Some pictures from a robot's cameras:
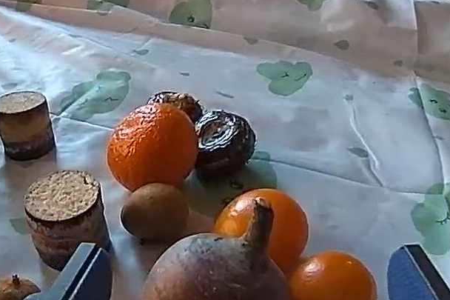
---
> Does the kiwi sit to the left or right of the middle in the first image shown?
left
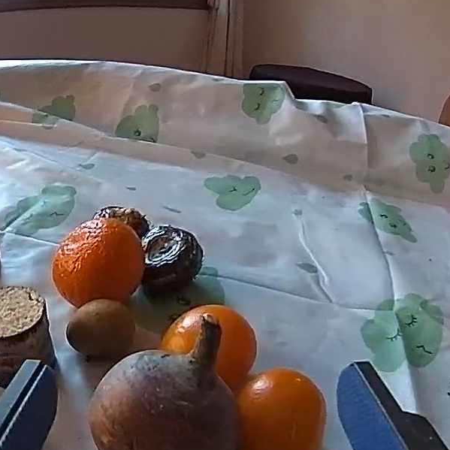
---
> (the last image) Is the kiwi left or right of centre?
left
